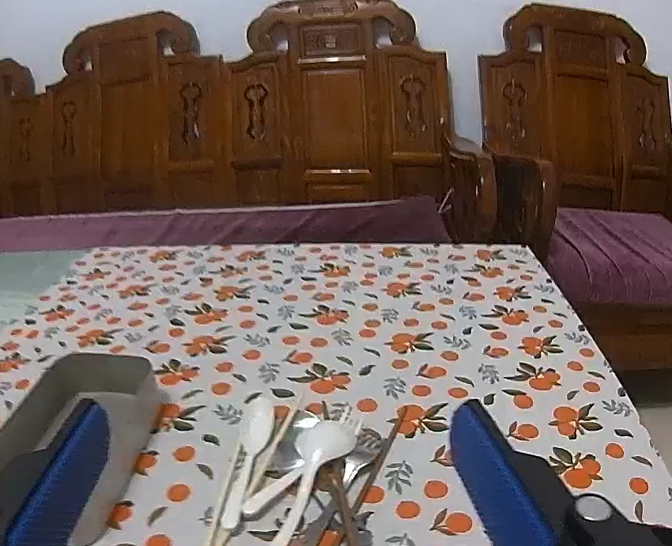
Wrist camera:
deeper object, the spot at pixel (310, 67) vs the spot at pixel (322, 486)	The spot at pixel (310, 67)
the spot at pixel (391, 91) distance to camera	140.4cm
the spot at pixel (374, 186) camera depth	145.3cm
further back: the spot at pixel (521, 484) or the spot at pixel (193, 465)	The spot at pixel (193, 465)
